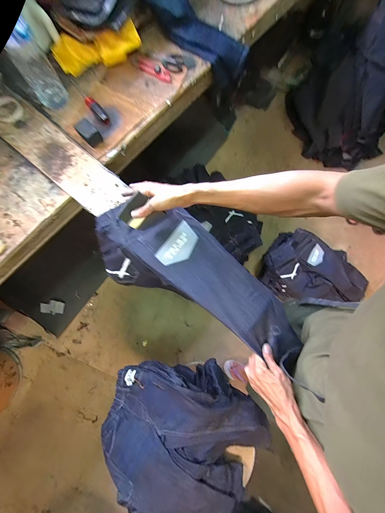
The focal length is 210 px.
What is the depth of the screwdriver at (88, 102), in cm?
67.7
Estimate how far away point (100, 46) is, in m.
0.661
